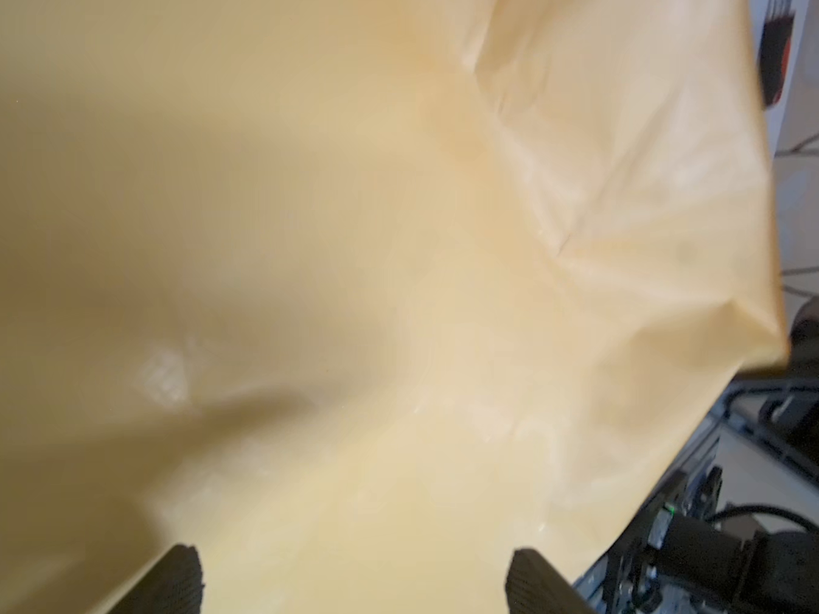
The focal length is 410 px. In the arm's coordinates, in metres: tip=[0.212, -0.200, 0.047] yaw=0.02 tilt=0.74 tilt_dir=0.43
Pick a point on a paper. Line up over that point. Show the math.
Paper: pixel (343, 229)
Where the gripper would land: (271, 502)
Offset right in the image: about 0.022 m
Offset up in the image: about 0.075 m
Image right, in the arm's axes = (cos(yaw), sin(yaw)) = (cos(0.02), sin(0.02)) = (1.000, 0.020)
Image up, in the arm's axes = (-sin(yaw), cos(yaw)) = (-0.020, 1.000)
Move = offset right * image right + offset up * image up = 0.022 * (1.000, 0.020) + 0.075 * (-0.020, 1.000) = (0.020, 0.075) m
Goal = tip + move = (0.212, -0.200) + (0.020, 0.075) = (0.232, -0.125) m
Distance to move = sqrt(0.020^2 + 0.075^2) = 0.078 m
Lined up before moving (within 0.02 m)? 0.078 >= 0.02, so no
